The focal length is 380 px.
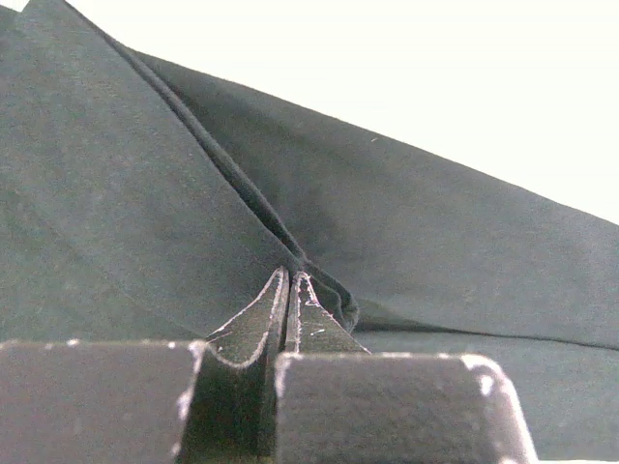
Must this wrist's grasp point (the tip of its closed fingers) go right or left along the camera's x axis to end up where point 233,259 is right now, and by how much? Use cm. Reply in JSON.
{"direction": "left", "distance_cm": 3.4}

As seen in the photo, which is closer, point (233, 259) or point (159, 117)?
point (159, 117)

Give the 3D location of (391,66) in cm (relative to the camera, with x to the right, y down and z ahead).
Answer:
(4.8, -9.7, 21.7)

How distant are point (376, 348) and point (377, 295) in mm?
41

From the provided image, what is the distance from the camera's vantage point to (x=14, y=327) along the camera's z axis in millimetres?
197

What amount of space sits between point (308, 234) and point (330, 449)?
0.194 metres

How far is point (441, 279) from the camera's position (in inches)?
10.29

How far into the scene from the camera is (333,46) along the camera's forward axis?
204 millimetres

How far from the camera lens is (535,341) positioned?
0.325 meters

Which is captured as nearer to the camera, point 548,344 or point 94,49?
point 94,49

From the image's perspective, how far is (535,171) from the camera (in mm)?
273

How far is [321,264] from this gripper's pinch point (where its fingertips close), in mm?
80

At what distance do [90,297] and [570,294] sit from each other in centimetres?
35.6

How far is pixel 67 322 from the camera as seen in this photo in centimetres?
20.3

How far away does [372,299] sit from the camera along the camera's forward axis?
242mm

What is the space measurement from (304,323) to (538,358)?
328 millimetres

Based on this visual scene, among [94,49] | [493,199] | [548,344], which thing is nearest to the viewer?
[94,49]

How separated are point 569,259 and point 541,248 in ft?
0.113

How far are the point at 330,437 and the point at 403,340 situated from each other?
9.99 inches

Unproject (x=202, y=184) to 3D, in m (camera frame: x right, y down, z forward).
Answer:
(-0.052, -0.025, 0.187)

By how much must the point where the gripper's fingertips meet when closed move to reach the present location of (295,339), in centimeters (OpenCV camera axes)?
(0.3, 0.5, -6.7)

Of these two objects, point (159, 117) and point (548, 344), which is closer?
point (159, 117)

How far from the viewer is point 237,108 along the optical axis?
18.8cm

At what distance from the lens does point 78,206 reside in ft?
0.594

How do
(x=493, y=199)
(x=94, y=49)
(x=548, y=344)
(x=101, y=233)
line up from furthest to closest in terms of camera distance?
(x=548, y=344), (x=493, y=199), (x=101, y=233), (x=94, y=49)

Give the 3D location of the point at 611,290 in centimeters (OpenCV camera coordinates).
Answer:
(26.8, 4.9, 33.0)

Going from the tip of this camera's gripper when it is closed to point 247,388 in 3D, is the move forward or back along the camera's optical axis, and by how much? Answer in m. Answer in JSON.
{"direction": "back", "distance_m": 0.101}
